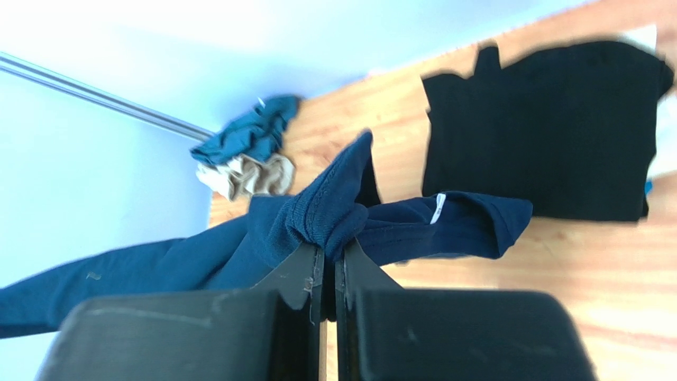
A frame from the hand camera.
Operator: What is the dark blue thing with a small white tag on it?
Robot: It is a piece of dark blue fabric, possibly a garment.
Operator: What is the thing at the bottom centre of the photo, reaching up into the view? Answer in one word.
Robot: Gripper
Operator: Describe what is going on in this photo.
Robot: A black two-jawed gripper is holding or touching a dark blue piece of fabric above a light wooden surface. A black cloth lies flat to the right, and a small pile of blue and beige cloth sits farther back on the left. A pale surface runs along the left and top of the view.
Operator: Say the depth of the point at (548, 127). Answer in inches.
Robot: 15.5 inches
